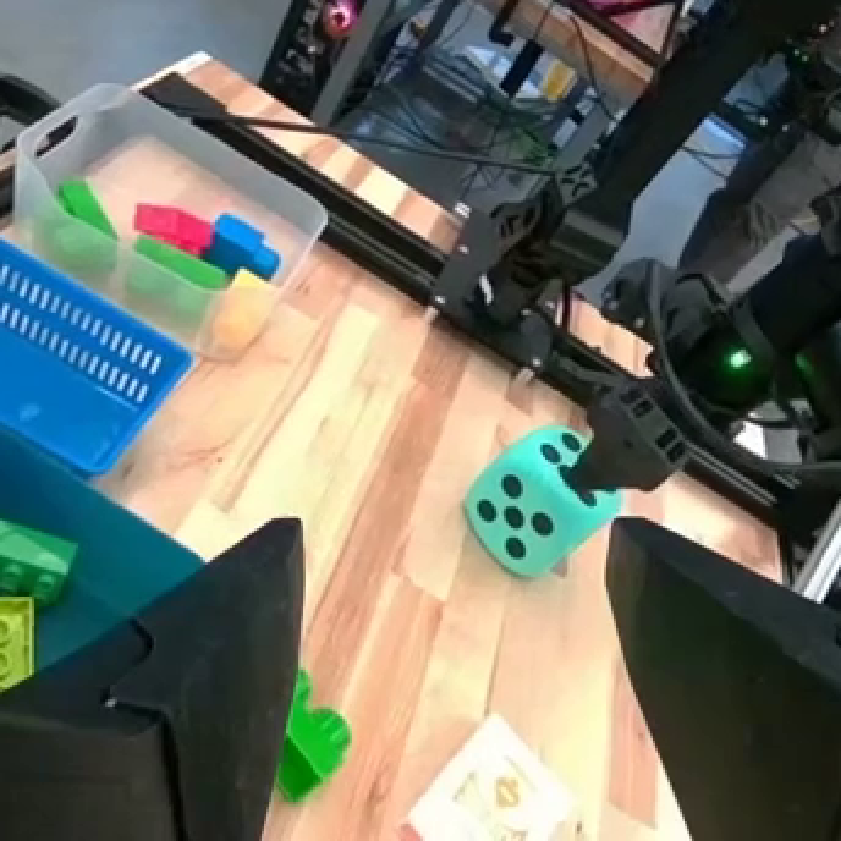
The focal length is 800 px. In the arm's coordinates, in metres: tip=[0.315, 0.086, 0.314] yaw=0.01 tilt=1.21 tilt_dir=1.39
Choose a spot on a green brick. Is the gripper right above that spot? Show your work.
Green brick: pixel (8, 558)
Spot straight below the gripper: below the picture
Offset right in the picture ≈ -0.080 m
Offset up in the picture ≈ 0.159 m
Picture right, in the arm's axes = (cos(yaw), sin(yaw)) = (cos(0.01), sin(0.01)) = (1.000, 0.010)
Picture up, in the arm's axes = (-sin(yaw), cos(yaw)) = (-0.010, 1.000)
Move = offset right * picture right + offset up * picture up = -0.080 * (1.000, 0.010) + 0.159 * (-0.010, 1.000) = (-0.082, 0.158) m
Target = tip + move = (0.315, 0.086) + (-0.082, 0.158) = (0.233, 0.244) m
Length of the move = sqrt((-0.082)^2 + 0.158^2) = 0.178 m
Lined up (within 0.02 m)? 0.178 >= 0.02, so no
